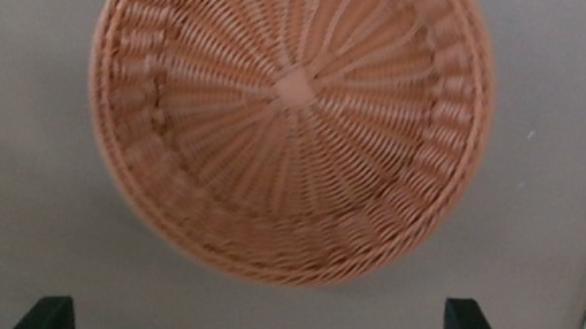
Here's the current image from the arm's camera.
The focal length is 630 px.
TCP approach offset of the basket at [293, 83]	33.6 cm
